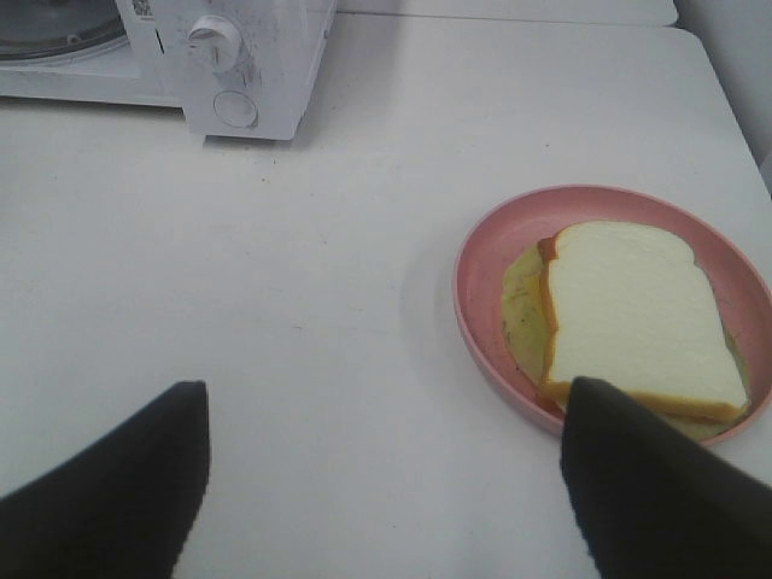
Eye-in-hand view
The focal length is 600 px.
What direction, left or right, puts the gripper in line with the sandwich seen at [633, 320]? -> right
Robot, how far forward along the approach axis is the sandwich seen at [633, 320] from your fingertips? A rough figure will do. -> 22 cm
